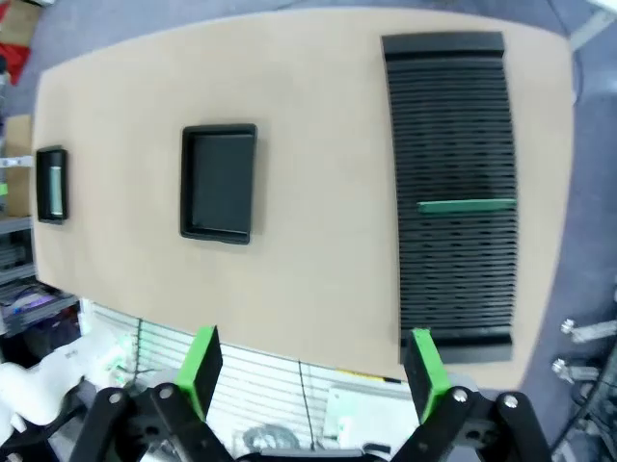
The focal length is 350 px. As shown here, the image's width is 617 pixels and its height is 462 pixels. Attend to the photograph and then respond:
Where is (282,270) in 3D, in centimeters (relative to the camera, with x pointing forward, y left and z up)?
(56.4, 4.3, -5.2)

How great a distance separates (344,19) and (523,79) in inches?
11.56

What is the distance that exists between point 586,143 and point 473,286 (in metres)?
1.23

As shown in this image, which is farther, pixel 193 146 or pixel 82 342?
pixel 82 342

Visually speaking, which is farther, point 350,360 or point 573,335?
point 573,335

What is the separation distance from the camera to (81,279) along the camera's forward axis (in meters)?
0.71

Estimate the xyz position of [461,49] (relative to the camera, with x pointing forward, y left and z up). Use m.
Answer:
(0.394, -0.211, 0.264)

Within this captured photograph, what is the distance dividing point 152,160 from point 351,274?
0.42m

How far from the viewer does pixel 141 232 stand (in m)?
0.63

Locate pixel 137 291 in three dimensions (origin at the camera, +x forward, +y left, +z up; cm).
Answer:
(66.0, 36.2, -10.9)

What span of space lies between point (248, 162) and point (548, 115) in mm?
486

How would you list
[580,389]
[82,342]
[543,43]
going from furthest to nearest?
[580,389], [82,342], [543,43]

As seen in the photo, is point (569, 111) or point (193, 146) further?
point (193, 146)

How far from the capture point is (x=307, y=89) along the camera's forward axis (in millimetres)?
505

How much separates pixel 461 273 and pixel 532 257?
4.90 inches

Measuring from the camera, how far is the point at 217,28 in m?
0.52

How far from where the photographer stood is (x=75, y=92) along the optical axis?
636 millimetres

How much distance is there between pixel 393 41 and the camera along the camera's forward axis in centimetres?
42.0

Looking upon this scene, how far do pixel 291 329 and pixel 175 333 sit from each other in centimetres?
40.2

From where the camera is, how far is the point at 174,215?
1.982 ft

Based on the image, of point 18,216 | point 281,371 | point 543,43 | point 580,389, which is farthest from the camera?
point 18,216

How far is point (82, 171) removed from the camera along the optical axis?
25.88 inches

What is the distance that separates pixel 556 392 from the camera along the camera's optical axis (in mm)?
1270
